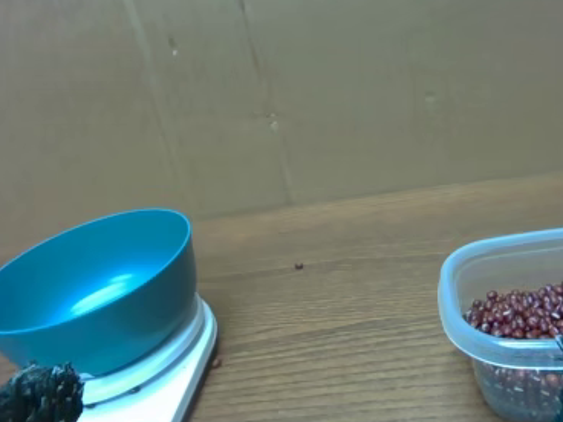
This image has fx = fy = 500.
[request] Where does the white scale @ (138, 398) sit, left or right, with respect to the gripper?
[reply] left
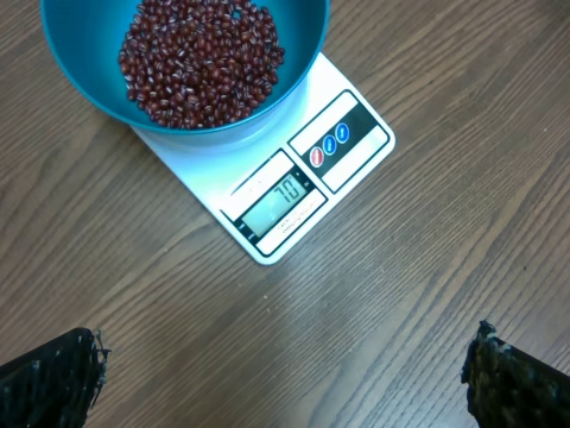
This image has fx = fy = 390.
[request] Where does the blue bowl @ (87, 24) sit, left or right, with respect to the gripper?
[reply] left
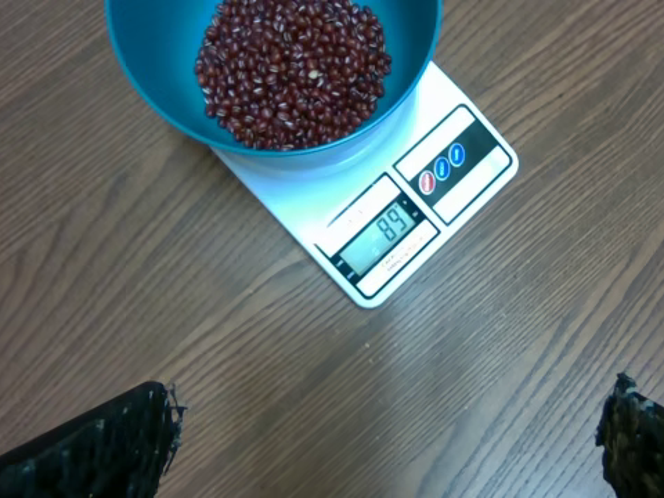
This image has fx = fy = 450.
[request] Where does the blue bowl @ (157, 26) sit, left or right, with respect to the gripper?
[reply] left
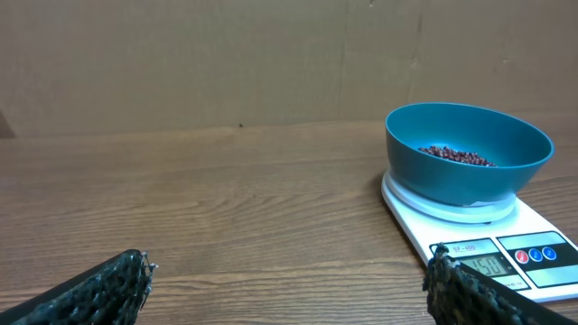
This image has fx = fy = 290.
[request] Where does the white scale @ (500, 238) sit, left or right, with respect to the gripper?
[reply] right
